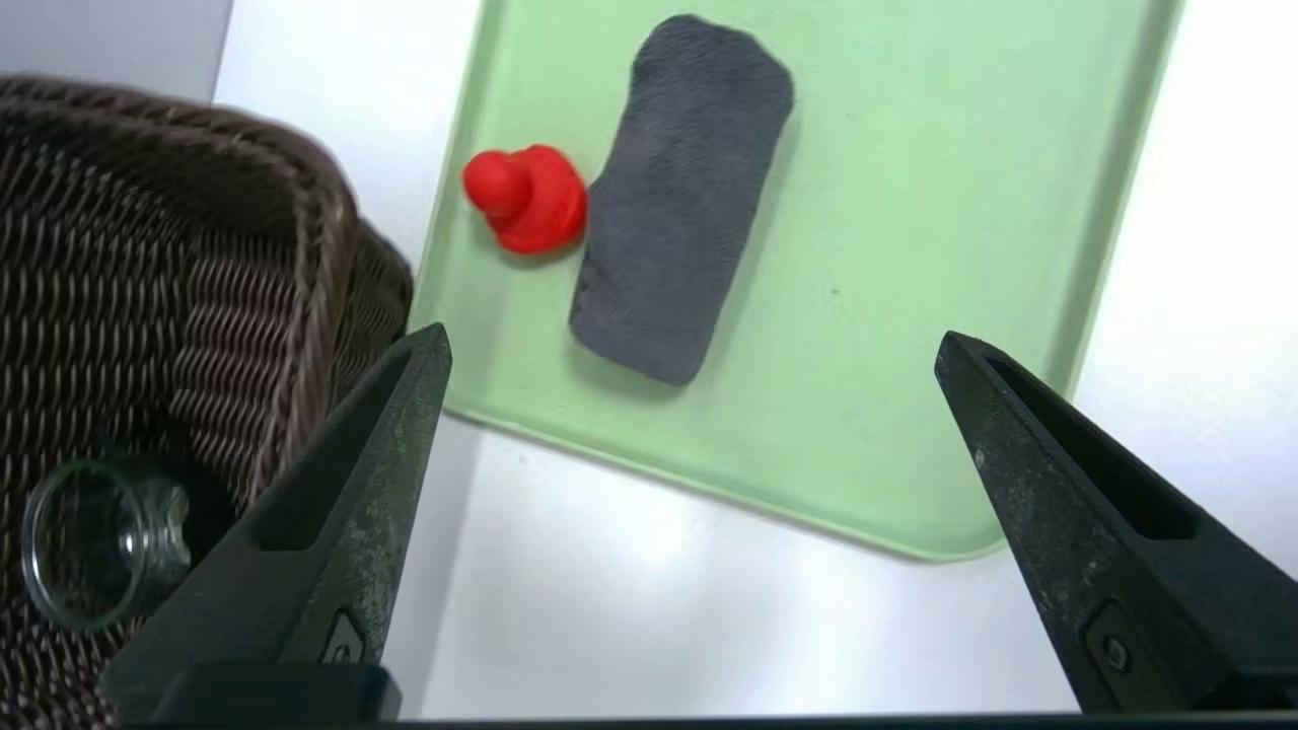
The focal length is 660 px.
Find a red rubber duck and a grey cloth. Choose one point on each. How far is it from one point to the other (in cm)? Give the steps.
Red rubber duck: at (524, 189), depth ≈ 26.5 cm
Grey cloth: at (710, 104), depth ≈ 22.1 cm
Difference in the image plane ≈ 7.3 cm
Depth difference = 26.5 − 22.1 = 4.4 cm
Total distance = √(difference in the image plane² + depth difference²) = √(7.3² + 4.4²) = 8.5 cm
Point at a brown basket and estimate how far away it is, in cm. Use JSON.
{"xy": [205, 290], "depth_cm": 34.3}
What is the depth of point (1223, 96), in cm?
22.2
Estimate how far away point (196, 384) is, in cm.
34.5
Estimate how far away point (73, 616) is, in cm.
29.4
